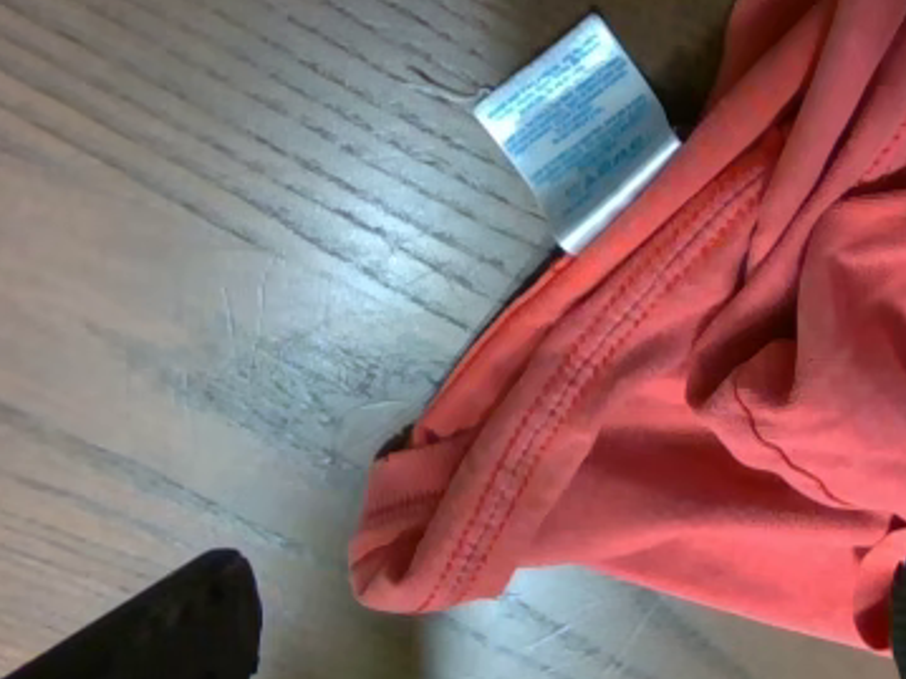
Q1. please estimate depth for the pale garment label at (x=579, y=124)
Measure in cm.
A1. Around 16.9 centimetres.

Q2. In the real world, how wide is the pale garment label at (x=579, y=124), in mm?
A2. Around 32 millimetres.

